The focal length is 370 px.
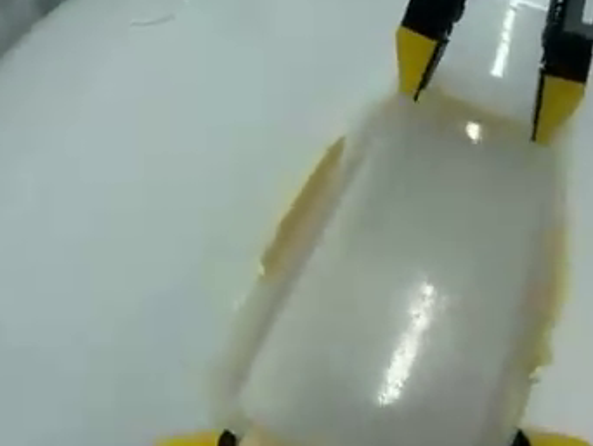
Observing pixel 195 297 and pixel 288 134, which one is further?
pixel 288 134

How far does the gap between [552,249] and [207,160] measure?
17.9cm

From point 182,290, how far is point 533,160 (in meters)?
0.184

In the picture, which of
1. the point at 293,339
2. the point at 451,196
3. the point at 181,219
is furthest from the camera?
the point at 181,219

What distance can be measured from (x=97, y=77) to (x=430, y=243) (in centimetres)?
33.2

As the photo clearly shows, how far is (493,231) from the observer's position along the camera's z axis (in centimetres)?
14.4

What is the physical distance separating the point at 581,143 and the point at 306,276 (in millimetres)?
174

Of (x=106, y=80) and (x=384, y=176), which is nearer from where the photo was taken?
(x=384, y=176)

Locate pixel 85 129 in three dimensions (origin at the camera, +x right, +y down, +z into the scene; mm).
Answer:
(-170, -76, 251)

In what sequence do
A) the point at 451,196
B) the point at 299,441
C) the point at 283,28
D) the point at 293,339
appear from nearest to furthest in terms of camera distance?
the point at 299,441 → the point at 293,339 → the point at 451,196 → the point at 283,28

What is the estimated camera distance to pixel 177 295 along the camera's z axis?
0.158m

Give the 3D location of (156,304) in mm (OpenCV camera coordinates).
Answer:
(-65, 35, 158)

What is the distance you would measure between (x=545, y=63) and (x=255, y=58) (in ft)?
0.621

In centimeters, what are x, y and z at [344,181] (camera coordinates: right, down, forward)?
(2.2, -2.0, 17.3)

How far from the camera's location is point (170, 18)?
335 millimetres

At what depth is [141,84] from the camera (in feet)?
0.868

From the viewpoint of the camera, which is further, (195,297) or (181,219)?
(181,219)

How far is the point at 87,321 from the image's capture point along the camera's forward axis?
0.529 ft

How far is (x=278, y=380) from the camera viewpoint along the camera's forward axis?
130 mm

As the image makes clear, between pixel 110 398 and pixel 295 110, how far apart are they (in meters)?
0.177

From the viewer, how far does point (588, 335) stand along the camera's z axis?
0.111 m

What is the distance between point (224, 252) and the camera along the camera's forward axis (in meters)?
0.164

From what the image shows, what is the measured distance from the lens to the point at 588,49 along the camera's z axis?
4.33 inches
